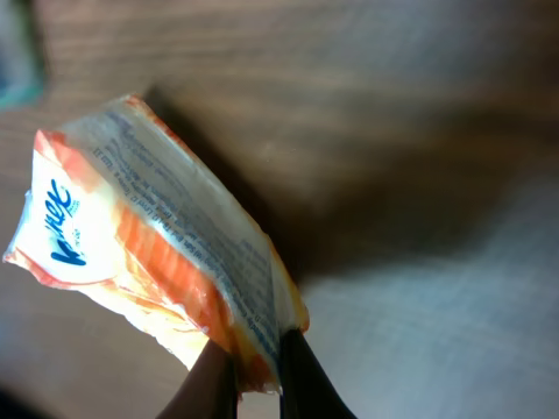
<question>Quick one: depth of the spot at pixel (296, 42)?</question>
<answer>Approx. 0.075 m</answer>
<question>How much distance separates the camera from the spot at pixel (19, 352)?</question>
<answer>Approx. 0.292 m</answer>
<question>Determine the distance from the spot at pixel (204, 179) to the spot at pixel (19, 352).</question>
<answer>Approx. 0.306 m</answer>
<question>Tell me the distance from the viewpoint to the spot at pixel (524, 105).</question>
<answer>Approx. 0.064 m</answer>
<question>From where the camera sits, does the spot at pixel (78, 70) lie nearer than the spot at pixel (120, 243)? Write 1 for yes and 0 for no.</question>
<answer>0</answer>
<question>Please estimate how far the spot at pixel (120, 243) lies from the spot at pixel (509, 206).</question>
<answer>Approx. 0.077 m</answer>
<question>Depth estimate for the spot at pixel (204, 179), please.</question>
<answer>Approx. 0.086 m</answer>
<question>camera to the spot at pixel (509, 206) distance pls</question>
<answer>Approx. 0.074 m</answer>
